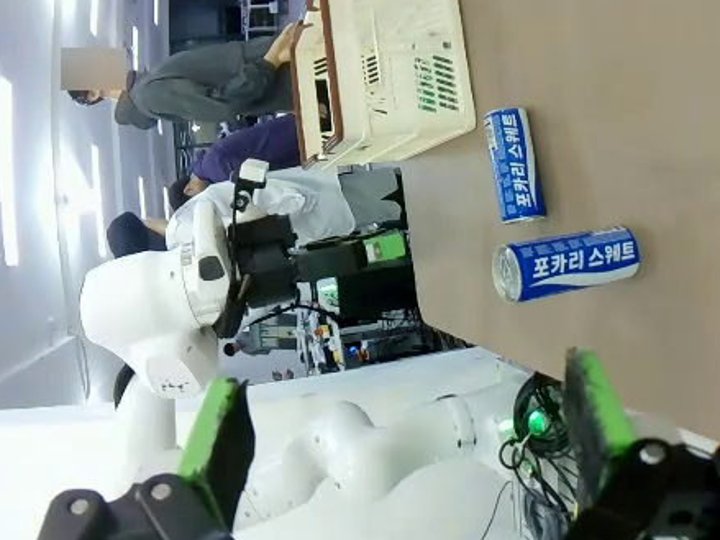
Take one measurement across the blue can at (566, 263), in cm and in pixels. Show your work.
Actual size: about 4.6 cm
Endpoints: (562, 237), (570, 288)
Apparent size = sqrt((570 - 562)^2 + (288 - 237)^2) = 52 px
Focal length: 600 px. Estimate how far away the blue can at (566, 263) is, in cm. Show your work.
Distance = focal length * actual size / apparent size = 600 * 4.6 / 52 = 53.1 cm
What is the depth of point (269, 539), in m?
1.482
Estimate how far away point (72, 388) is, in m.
3.352
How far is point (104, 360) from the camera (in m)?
4.101
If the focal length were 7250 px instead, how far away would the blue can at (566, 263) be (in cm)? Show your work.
Distance = focal length * actual size / apparent size = 7250 * 4.6 / 52 = 641.3 cm
